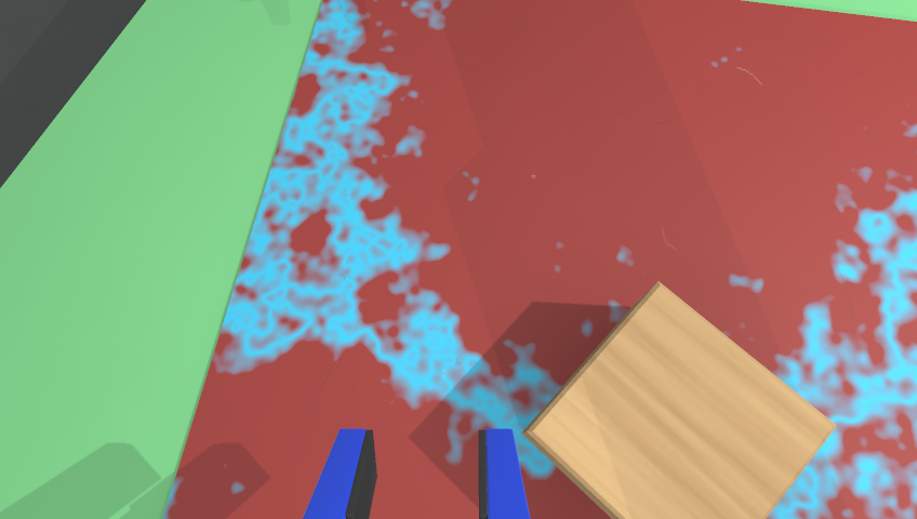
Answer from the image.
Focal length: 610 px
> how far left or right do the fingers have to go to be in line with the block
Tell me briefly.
Estimate: 59 mm to the right.
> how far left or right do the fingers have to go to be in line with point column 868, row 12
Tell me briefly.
Estimate: 149 mm to the right.
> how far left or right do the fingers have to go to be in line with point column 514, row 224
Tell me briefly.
Estimate: 22 mm to the right.
